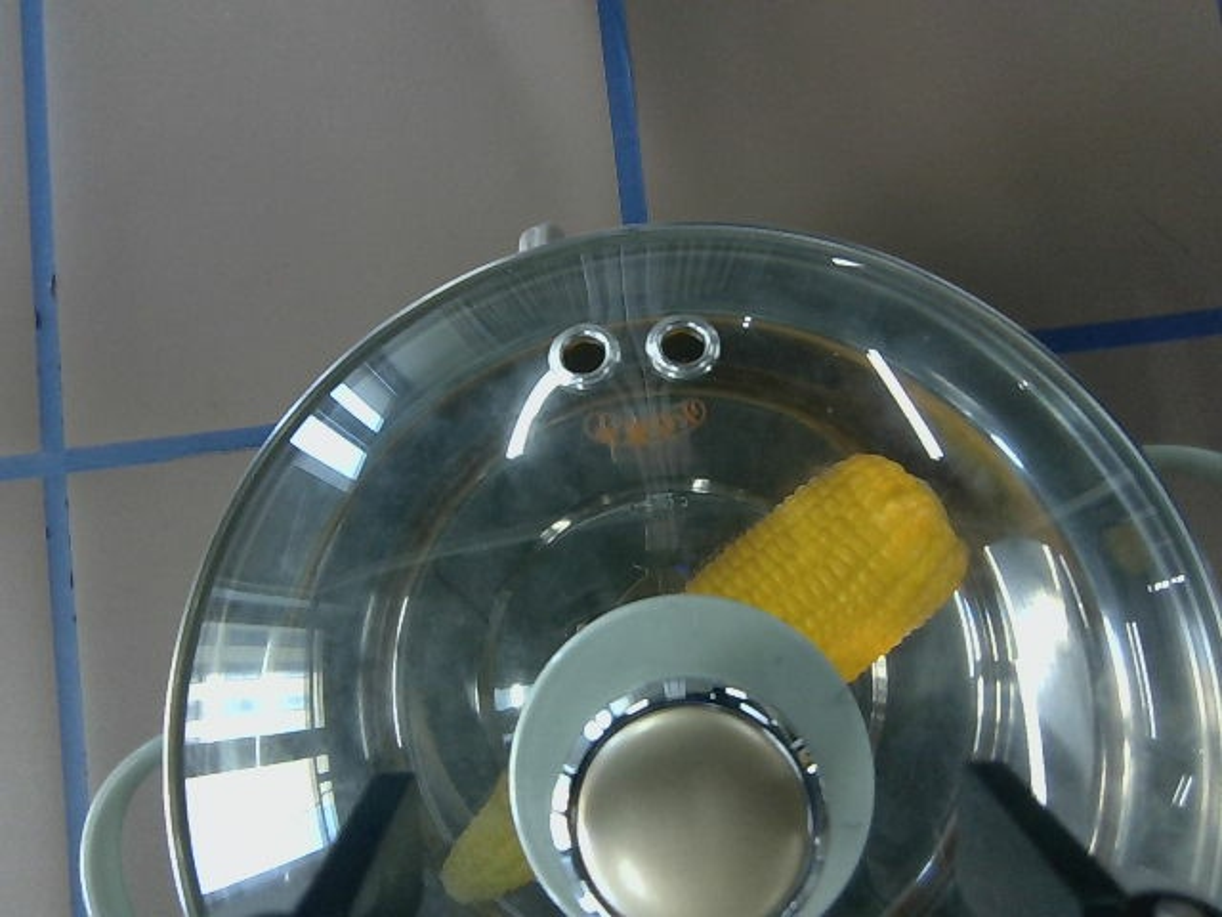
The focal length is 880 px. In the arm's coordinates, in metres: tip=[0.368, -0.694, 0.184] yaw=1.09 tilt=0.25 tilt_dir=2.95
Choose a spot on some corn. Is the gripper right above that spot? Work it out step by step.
Corn: at (860, 554)
Going straight down, the gripper lands at: (682, 784)
Error right in the picture ≈ 0.048 m
Error up in the picture ≈ 0.043 m
Picture right, in the arm's axes = (cos(yaw), sin(yaw)) = (cos(1.09), sin(1.09)) = (0.462, 0.887)
Picture up, in the arm's axes = (-sin(yaw), cos(yaw)) = (-0.887, 0.462)
Move = error right × picture right + error up × picture up = 0.048 × (0.462, 0.887) + 0.043 × (-0.887, 0.462) = (-0.016, 0.062) m
New position = tip + move = (0.368, -0.694) + (-0.016, 0.062) = (0.352, -0.632) m
Distance to move = √((-0.016)² + 0.062²) = 0.064 m
Lined up (within 0.02 m)? 0.064 ≥ 0.02, so no
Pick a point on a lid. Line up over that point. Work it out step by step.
Lid: at (329, 612)
Going straight down, the gripper lands at: (682, 784)
Error right in the picture ≈ -0.095 m
Error up in the picture ≈ 0.029 m
Picture right, in the arm's axes = (cos(yaw), sin(yaw)) = (cos(1.09), sin(1.09)) = (0.462, 0.887)
Picture up, in the arm's axes = (-sin(yaw), cos(yaw)) = (-0.887, 0.462)
Move = error right × picture right + error up × picture up = -0.095 × (0.462, 0.887) + 0.029 × (-0.887, 0.462) = (-0.070, -0.071) m
New position = tip + move = (0.368, -0.694) + (-0.070, -0.071) = (0.298, -0.765) m
Distance to move = √((-0.070)² + (-0.071)²) = 0.100 m
Lined up already (within 0.02 m)? 0.100 ≥ 0.02, so no
